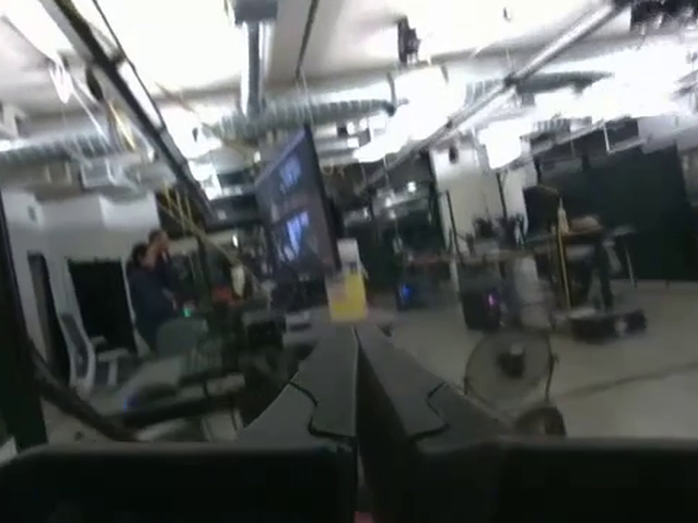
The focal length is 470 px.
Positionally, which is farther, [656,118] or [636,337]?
[656,118]

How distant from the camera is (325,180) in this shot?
1170 millimetres

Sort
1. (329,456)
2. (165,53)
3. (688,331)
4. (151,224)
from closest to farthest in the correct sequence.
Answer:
(329,456) < (165,53) < (688,331) < (151,224)

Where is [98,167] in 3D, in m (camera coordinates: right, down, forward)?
(-2.680, -1.002, 4.823)

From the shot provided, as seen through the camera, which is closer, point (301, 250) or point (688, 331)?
point (301, 250)

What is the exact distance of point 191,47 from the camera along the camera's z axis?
357.5 cm

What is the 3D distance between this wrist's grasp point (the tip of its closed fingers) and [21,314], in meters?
0.776

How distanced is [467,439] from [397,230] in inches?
214.63

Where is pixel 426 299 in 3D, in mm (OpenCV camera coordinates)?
(864, 438, 5421)

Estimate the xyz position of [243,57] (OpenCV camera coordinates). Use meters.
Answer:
(-0.884, -1.705, 3.883)

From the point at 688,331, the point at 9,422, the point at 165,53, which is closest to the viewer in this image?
the point at 9,422

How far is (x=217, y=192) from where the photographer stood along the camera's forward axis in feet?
16.309

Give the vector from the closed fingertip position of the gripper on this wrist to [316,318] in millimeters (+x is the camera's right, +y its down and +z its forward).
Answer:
(-98, 147, 1256)

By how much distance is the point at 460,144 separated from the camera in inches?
213.08

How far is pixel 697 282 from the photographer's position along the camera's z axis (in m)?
5.029

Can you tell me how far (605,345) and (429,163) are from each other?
2558 millimetres

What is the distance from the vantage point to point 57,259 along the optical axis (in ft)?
15.212

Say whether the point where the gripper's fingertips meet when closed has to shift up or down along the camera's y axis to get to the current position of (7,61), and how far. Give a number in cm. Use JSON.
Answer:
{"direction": "up", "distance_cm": 154.2}

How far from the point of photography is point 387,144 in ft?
17.404

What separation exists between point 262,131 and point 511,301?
305.0 cm

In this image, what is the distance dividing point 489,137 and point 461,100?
0.596 m

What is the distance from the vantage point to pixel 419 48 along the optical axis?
4.344 meters

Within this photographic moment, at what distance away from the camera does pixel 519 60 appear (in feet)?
15.237

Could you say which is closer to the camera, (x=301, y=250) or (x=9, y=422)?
(x=9, y=422)

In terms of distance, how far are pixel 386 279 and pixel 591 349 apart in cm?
218.3

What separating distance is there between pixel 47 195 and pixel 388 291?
151.00 inches

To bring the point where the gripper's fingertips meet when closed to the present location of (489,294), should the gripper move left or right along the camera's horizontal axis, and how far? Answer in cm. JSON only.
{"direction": "right", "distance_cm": 141.5}
